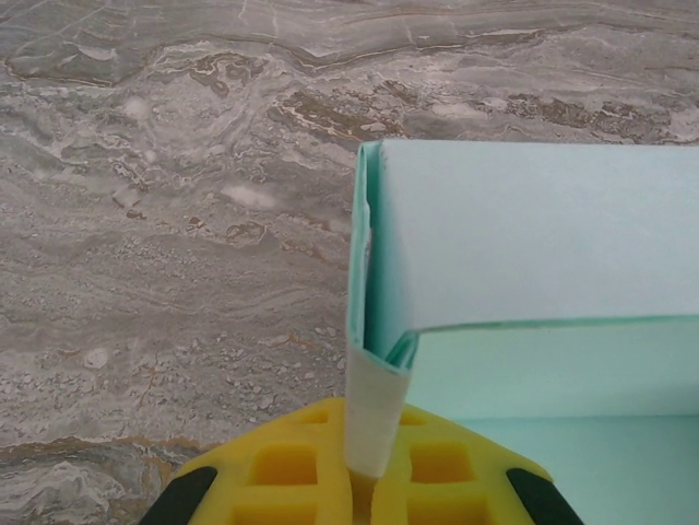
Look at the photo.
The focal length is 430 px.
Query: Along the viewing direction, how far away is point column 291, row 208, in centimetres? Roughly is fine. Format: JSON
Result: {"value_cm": 25}
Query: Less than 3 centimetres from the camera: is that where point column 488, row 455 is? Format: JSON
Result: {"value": false}
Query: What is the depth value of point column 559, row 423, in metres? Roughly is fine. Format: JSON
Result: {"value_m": 0.14}
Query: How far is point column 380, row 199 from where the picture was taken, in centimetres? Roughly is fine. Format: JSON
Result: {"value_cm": 6}
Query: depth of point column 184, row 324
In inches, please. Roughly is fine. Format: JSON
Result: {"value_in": 8}
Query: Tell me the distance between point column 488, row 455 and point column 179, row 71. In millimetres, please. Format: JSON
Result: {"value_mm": 326}
